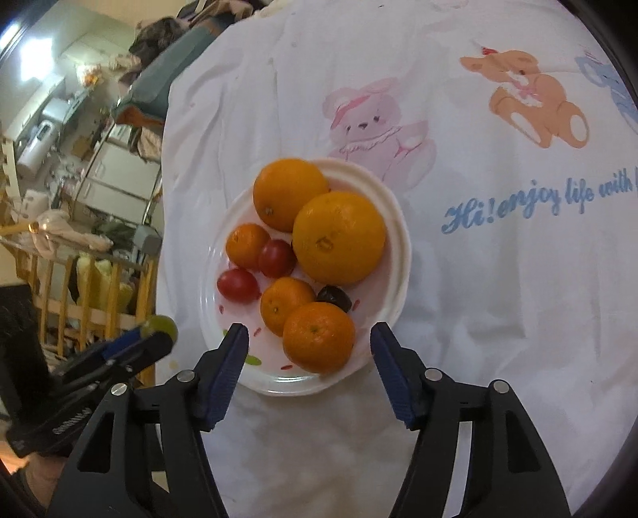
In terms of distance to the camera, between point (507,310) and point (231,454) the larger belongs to point (231,454).
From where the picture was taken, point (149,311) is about 47.9 inches away.
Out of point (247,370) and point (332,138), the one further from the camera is point (332,138).
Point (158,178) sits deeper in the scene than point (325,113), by 73.0 inches.
